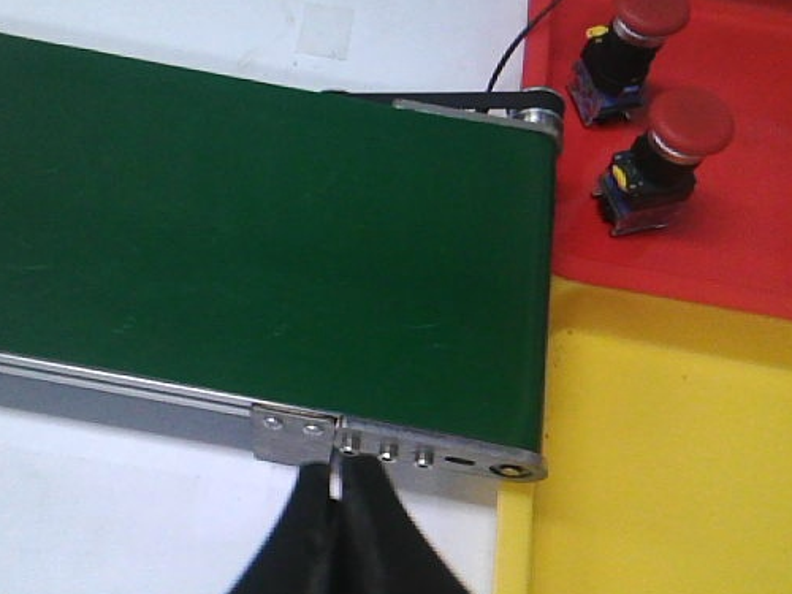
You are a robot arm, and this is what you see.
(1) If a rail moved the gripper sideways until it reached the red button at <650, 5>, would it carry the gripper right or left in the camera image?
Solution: right
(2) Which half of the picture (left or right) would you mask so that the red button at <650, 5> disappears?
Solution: right
